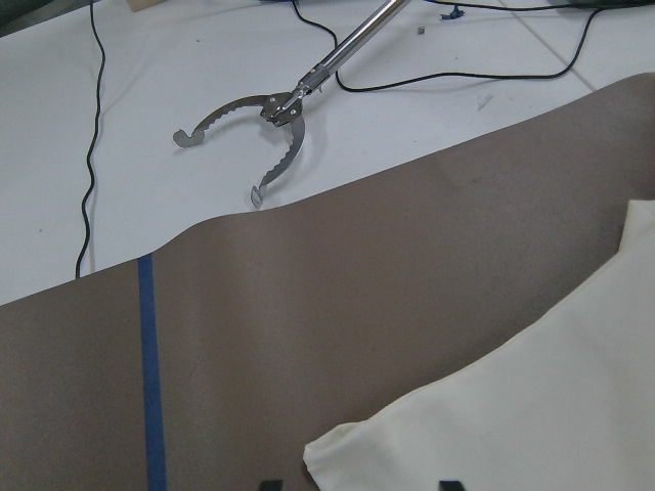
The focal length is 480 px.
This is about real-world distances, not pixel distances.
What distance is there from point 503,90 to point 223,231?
0.34 meters

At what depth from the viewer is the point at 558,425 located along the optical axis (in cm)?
21.0

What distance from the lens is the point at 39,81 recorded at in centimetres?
69.3

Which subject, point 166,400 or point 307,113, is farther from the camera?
point 307,113

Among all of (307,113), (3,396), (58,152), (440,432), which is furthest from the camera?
(58,152)

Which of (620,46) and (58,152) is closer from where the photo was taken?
(620,46)

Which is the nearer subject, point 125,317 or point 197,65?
point 125,317

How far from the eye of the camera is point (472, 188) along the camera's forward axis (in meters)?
0.29

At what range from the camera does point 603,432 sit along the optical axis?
0.20 meters

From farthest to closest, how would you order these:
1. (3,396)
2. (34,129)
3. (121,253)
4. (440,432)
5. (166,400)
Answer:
(34,129), (121,253), (3,396), (166,400), (440,432)

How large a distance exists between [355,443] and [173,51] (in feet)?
2.03

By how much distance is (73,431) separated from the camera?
255mm

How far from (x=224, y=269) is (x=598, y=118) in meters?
0.26

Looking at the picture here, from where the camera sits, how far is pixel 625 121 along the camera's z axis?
29.7 cm

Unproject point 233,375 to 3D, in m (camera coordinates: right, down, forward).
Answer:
(-0.050, 0.068, 0.255)

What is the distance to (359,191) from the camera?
1.017ft

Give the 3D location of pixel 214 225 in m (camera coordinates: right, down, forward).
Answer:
(-0.075, -0.015, 0.315)

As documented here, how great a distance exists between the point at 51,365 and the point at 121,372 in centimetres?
4.8

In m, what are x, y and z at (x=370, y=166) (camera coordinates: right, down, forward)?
(0.042, -0.080, 0.463)

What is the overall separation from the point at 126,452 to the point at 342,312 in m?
0.13

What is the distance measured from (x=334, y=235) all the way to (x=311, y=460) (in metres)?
0.13

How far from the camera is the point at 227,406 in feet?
0.81

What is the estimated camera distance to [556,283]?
24.8cm
